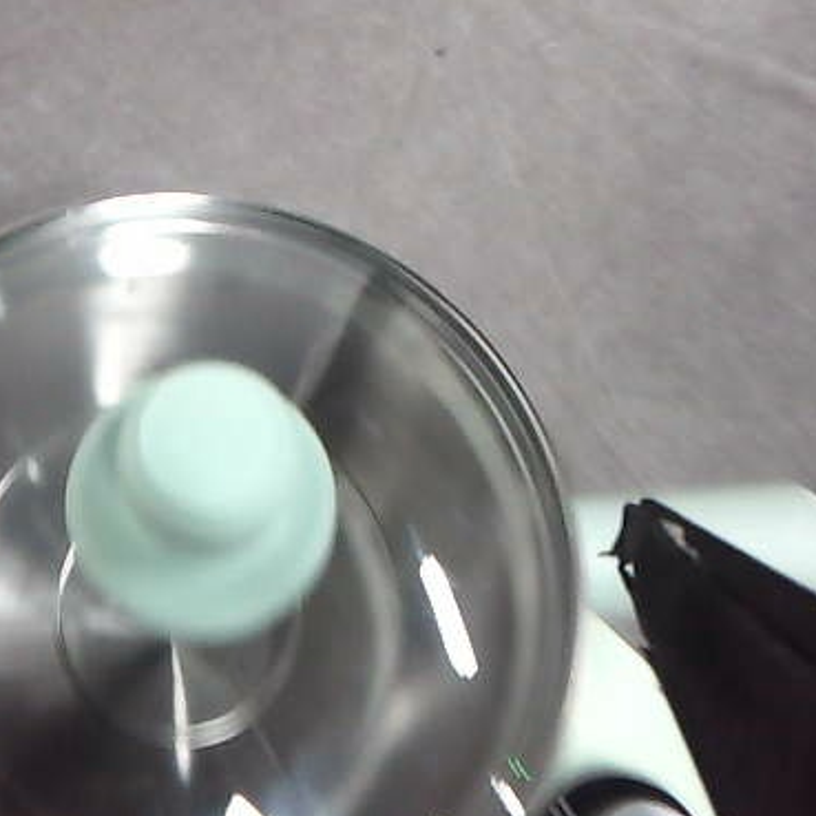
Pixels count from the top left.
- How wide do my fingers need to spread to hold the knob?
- Close to 4.7 centimeters.
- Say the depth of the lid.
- Its depth is about 23.0 centimeters.
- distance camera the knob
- The camera is 16.5 centimeters from the knob.
